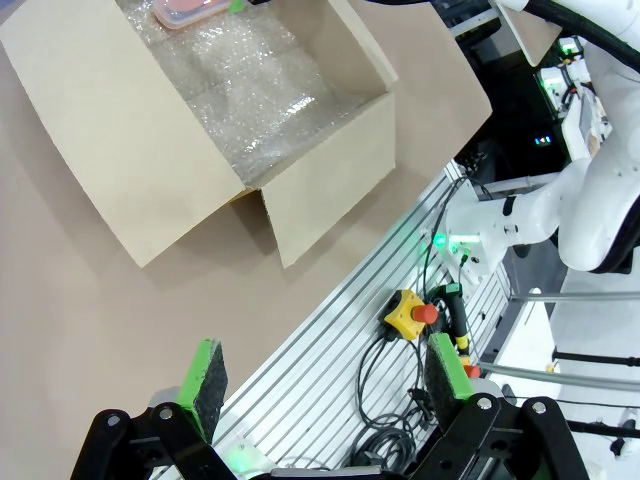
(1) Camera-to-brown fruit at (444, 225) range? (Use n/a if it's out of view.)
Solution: n/a
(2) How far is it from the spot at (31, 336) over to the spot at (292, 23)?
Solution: roughly 52.7cm
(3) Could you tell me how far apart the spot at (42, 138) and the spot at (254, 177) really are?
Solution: roughly 25.5cm
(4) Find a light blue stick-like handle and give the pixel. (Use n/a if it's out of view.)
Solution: n/a
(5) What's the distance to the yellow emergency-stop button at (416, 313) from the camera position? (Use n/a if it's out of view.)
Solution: roughly 68.7cm
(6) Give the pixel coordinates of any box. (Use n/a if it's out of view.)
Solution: (150, 150)
